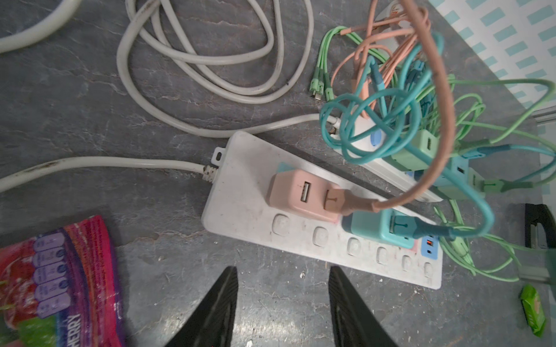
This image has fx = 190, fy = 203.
how far in front of the tool tip is the long power strip near (240, 195), along the approach
Answer in m.
roughly 0.064 m
Determine whether the gripper is lined up with the long power strip near (240, 195) to a tolerance of 0.01 m. Write 1 for yes and 0 for no.
0
